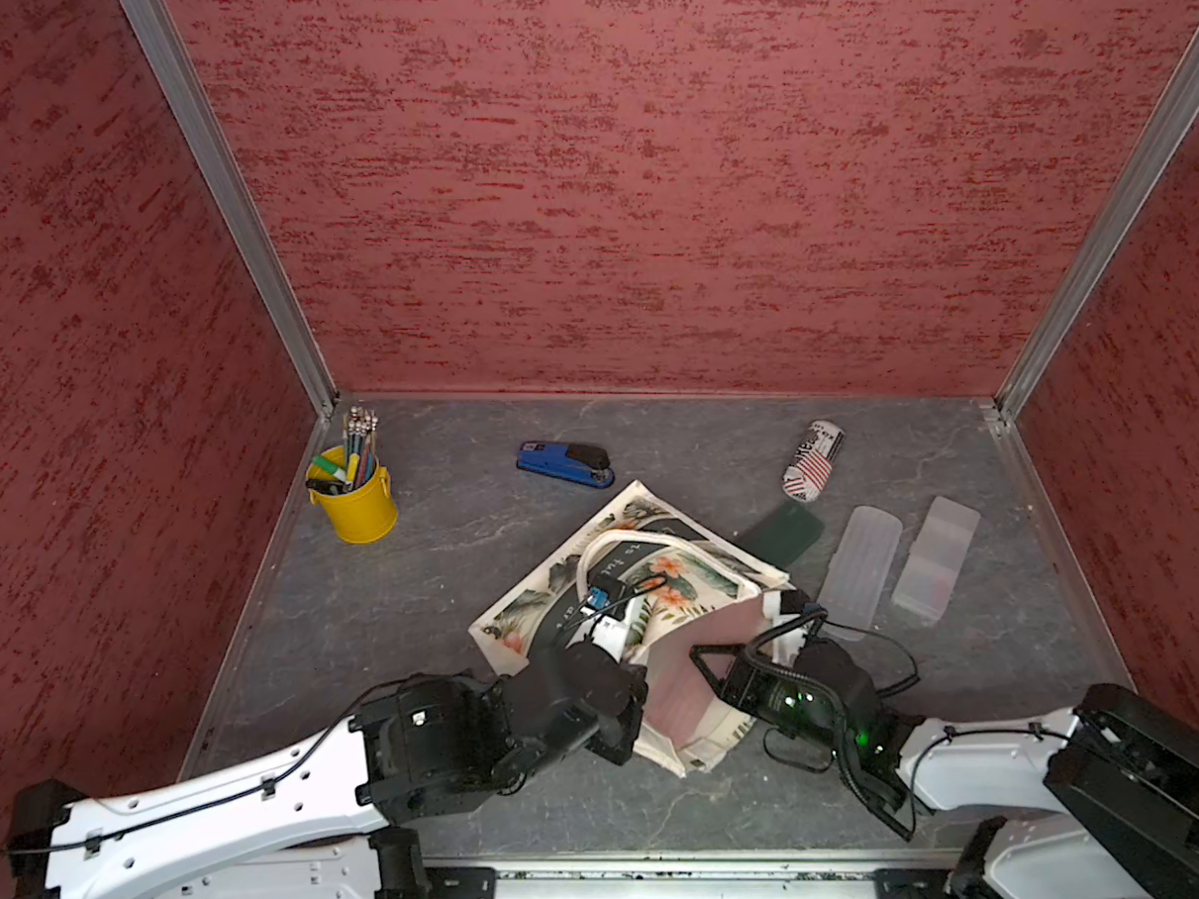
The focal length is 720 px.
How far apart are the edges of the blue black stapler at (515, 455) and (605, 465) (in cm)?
14.5
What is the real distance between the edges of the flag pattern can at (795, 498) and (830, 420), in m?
0.158
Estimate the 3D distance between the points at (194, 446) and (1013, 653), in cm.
109.6
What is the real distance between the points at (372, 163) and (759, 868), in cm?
98.3
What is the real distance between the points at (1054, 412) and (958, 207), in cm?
39.2
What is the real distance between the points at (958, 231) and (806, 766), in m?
0.751
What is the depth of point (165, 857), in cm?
41.8
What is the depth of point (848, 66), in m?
0.838
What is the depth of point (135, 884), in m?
0.416
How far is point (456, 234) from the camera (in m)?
1.016
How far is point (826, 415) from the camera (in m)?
1.217
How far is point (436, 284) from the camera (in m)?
1.091
